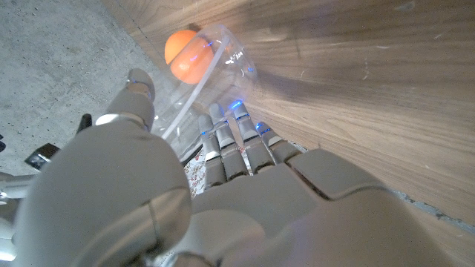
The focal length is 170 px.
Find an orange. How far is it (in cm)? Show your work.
Position in the image: (177, 41)
Edge pixels: (164, 56), (188, 29)
Apparent span = sqrt((188 - 164)^2 + (56 - 29)^2) = 36 px
Actual span ≈ 5.1 cm
Distance from the camera = focal length * actual span / apparent span = 170 * 5.1 / 36 = 24.1 cm
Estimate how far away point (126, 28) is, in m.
0.633
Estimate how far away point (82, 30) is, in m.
0.602
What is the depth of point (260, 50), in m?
0.197
